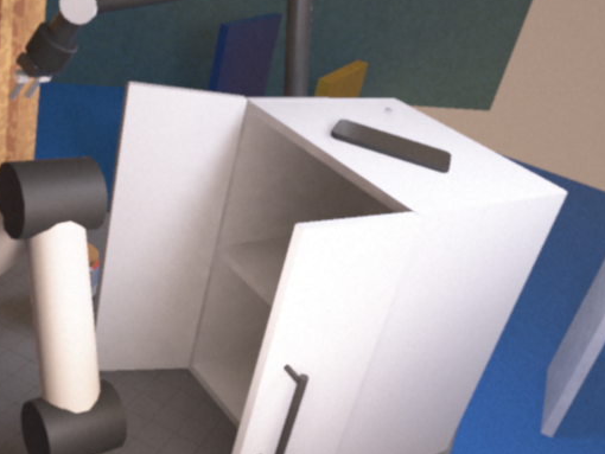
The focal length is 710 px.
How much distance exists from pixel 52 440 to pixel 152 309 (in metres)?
0.35

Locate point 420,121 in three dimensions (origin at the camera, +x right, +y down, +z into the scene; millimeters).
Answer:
(181, -162, 1100)

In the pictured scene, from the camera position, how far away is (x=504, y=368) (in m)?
2.79

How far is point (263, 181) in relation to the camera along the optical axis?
1.07 meters

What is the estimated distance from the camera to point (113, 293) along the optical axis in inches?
41.86

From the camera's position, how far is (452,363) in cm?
101.8

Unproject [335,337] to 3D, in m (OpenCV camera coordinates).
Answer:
(0.036, 0.122, 0.785)

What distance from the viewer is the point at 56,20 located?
1.12 m

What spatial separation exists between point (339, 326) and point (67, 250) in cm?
31.2

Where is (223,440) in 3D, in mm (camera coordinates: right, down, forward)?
(-119, 323, 1065)

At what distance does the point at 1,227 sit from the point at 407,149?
505 mm

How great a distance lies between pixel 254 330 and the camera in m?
1.24

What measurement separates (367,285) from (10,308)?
72.9 centimetres

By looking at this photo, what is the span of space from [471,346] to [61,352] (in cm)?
57.0

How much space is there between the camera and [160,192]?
3.302 ft

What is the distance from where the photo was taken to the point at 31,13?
1.45 meters

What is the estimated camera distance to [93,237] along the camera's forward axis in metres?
1.49
